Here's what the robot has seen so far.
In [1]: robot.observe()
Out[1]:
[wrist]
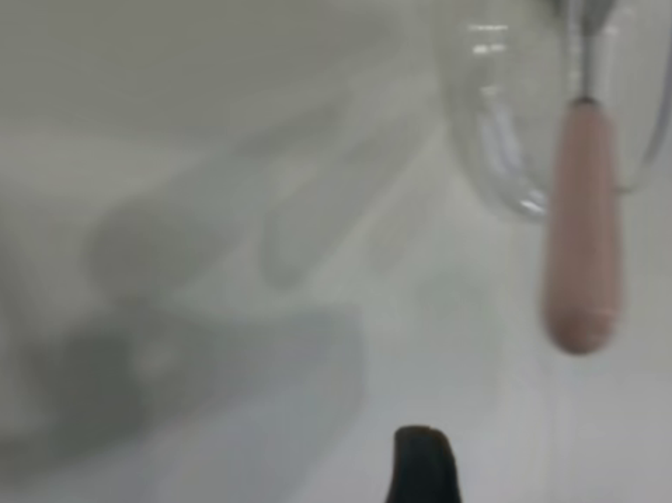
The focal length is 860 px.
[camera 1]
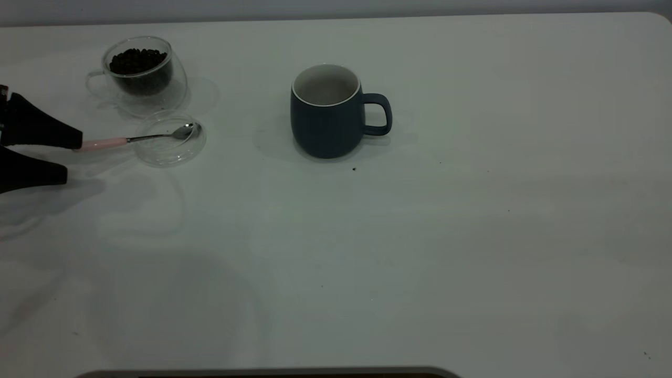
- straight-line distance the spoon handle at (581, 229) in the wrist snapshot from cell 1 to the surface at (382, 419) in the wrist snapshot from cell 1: 2.8 in
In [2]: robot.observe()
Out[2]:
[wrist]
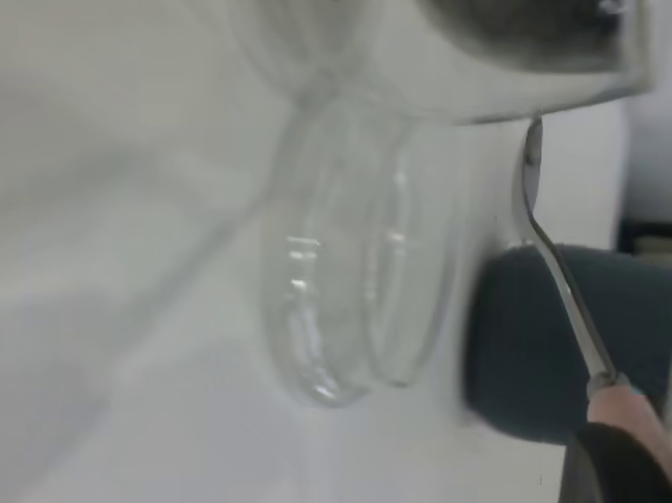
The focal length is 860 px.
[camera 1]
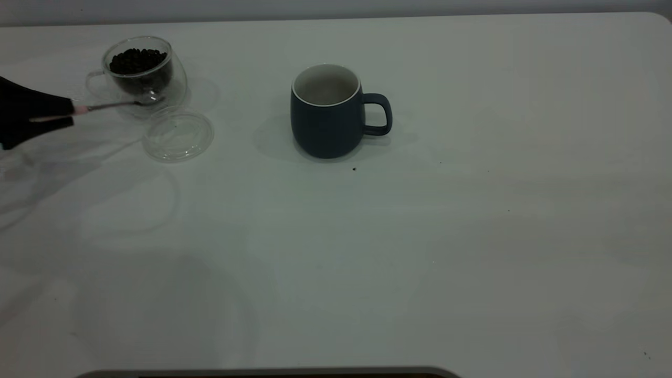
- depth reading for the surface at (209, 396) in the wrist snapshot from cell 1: 5.7 in
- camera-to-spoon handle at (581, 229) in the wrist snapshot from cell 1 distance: 5.5 in
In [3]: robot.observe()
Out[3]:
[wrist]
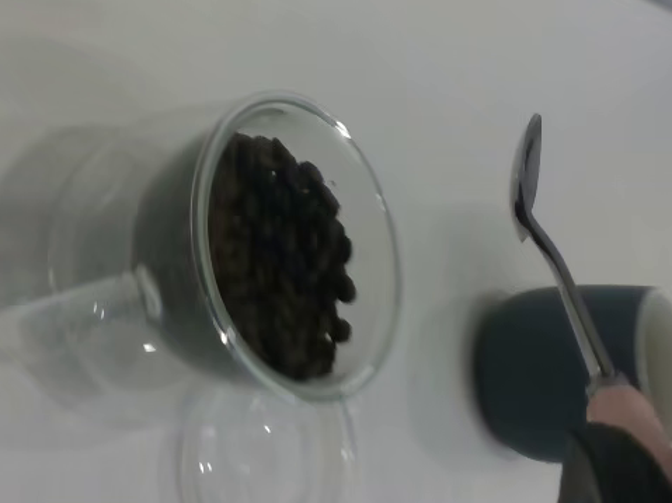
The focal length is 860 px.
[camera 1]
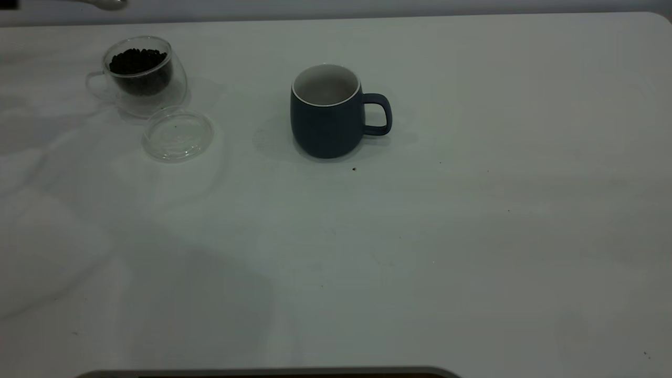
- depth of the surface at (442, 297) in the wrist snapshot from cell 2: 14.1 in
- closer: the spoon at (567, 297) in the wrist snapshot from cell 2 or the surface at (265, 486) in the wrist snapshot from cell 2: the surface at (265, 486) in the wrist snapshot from cell 2
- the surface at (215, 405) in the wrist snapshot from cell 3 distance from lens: 12.4 in
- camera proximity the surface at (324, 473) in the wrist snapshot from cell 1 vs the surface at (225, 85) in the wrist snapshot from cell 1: the surface at (225, 85) in the wrist snapshot from cell 1
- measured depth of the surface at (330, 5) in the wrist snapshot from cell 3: 16.5 in
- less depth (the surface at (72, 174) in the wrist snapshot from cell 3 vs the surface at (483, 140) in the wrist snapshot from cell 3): the surface at (72, 174) in the wrist snapshot from cell 3
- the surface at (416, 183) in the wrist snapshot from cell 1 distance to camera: 7.4 in
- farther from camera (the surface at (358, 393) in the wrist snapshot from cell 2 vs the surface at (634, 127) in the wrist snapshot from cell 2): the surface at (634, 127) in the wrist snapshot from cell 2
